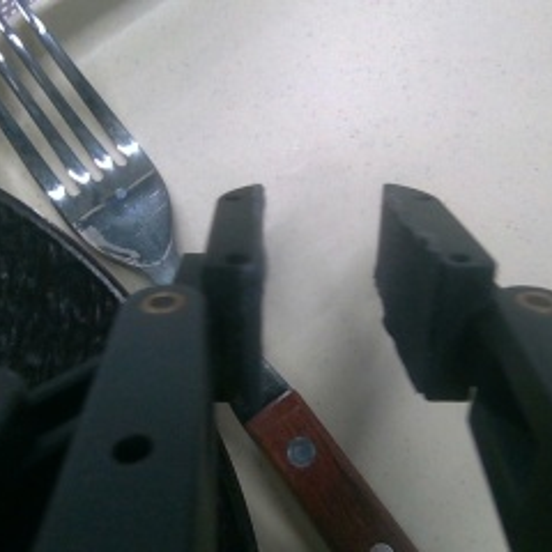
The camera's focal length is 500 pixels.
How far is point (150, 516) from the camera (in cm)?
4.3
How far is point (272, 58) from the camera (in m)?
0.130
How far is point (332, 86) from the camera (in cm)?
13.1
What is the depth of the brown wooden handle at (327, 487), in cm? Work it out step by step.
Actual size ≈ 1.3 cm
Opposite edges: (304, 505), (353, 467)
Size in the image = √((353 - 304)² + (505 - 467)²) = 62 px
Depth = focal length × actual size / size in the image = 500 × 1.3 / 62 = 10.5 cm
